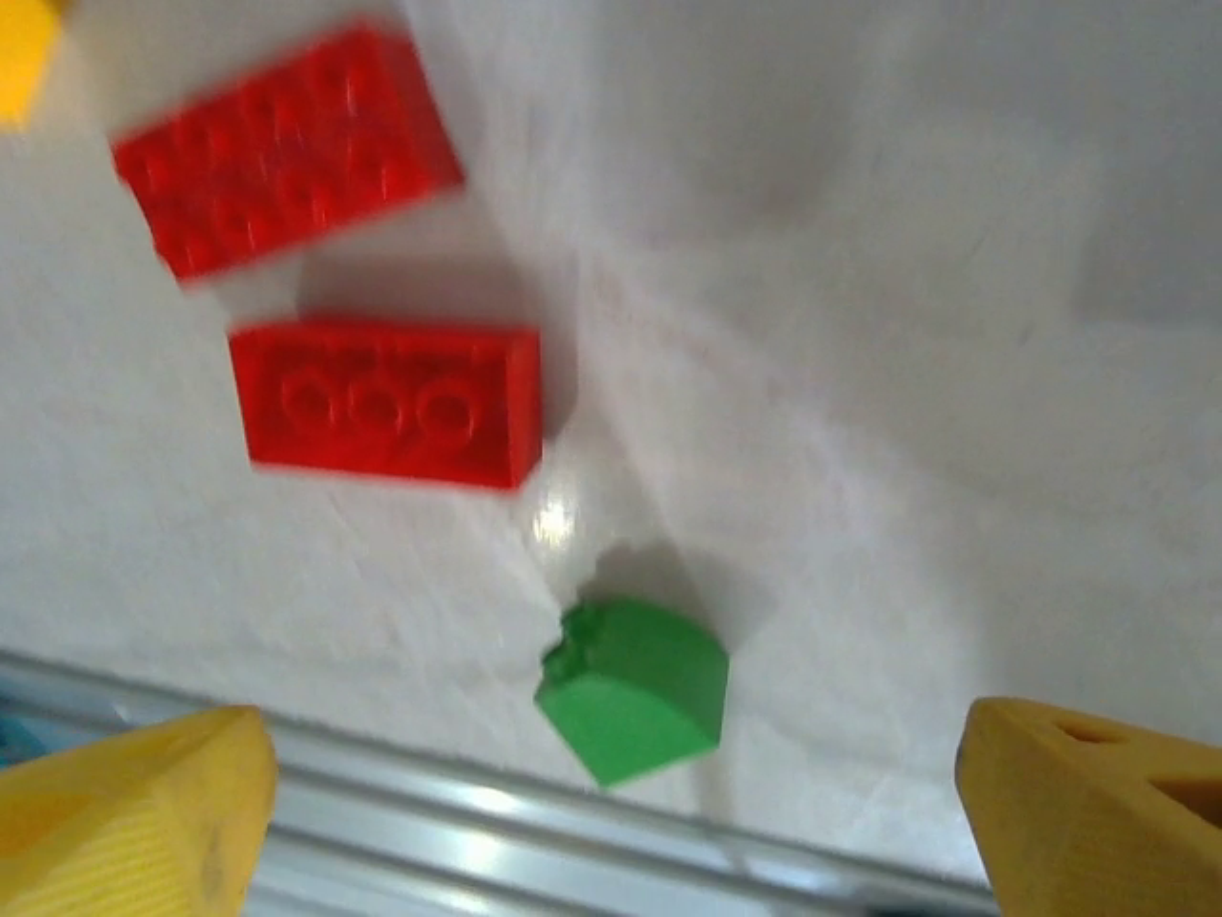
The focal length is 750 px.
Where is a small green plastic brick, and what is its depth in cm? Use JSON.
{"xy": [631, 692], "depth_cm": 16.0}
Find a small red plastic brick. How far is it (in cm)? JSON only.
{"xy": [434, 402], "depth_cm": 15.7}
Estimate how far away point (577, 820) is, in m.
0.222
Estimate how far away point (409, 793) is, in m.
0.233
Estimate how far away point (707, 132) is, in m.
0.144
